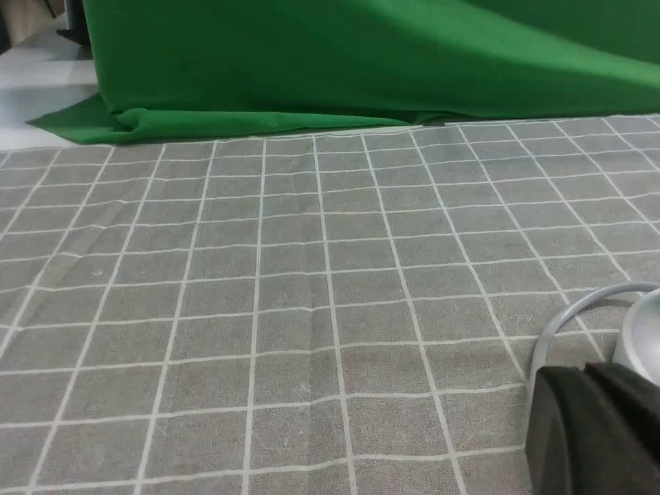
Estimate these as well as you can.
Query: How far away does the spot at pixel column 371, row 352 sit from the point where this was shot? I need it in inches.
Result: 14.3
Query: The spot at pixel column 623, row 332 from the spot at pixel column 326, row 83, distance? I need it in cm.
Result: 42.3
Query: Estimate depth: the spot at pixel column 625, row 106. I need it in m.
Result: 0.645
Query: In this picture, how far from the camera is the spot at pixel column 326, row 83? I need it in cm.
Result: 65.4
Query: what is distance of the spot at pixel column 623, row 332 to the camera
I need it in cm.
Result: 32.9
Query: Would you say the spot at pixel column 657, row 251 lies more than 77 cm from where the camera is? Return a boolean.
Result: False
